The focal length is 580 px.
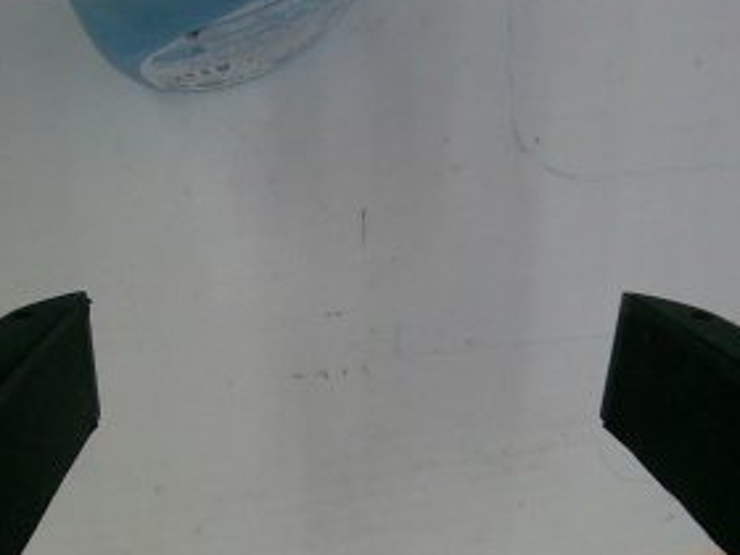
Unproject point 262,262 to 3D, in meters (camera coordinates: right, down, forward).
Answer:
(-0.046, -0.006, 0.240)

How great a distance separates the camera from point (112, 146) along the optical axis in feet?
0.716

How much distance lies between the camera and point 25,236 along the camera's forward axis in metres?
0.218

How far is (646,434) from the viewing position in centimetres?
9.6

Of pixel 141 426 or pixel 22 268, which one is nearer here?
pixel 22 268

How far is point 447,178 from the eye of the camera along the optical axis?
0.249 metres

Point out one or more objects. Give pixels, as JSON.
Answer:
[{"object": "bottle", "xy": [199, 19]}]

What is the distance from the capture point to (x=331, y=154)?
0.237 metres

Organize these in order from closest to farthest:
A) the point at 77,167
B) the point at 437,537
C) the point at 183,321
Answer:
1. the point at 77,167
2. the point at 183,321
3. the point at 437,537

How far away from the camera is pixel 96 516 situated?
24.8 cm

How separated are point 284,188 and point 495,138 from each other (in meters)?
0.091

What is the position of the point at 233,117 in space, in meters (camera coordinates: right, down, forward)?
(-0.055, -0.064, 0.226)

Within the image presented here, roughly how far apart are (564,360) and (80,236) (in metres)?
0.222

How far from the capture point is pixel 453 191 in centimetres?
25.1

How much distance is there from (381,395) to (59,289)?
0.485 feet

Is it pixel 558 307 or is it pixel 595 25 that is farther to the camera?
pixel 558 307

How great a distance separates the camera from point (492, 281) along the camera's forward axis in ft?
0.863

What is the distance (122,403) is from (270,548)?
0.100 metres
